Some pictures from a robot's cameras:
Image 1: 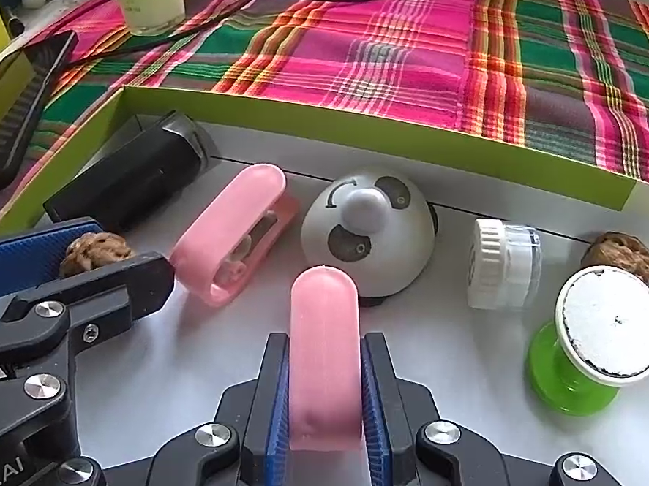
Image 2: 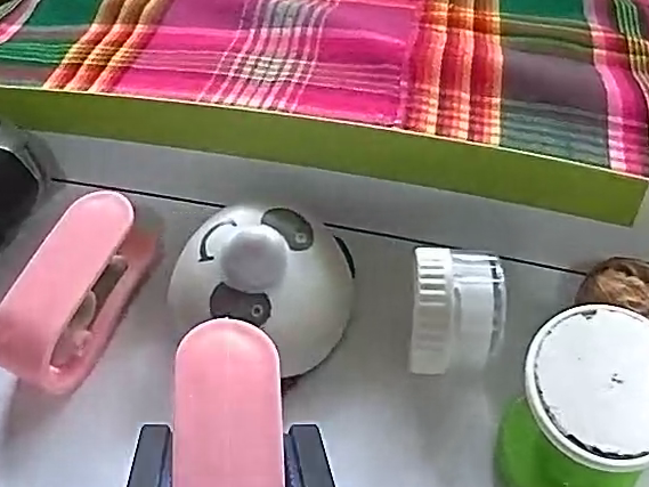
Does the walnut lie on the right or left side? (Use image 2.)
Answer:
right
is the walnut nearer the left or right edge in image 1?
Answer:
right
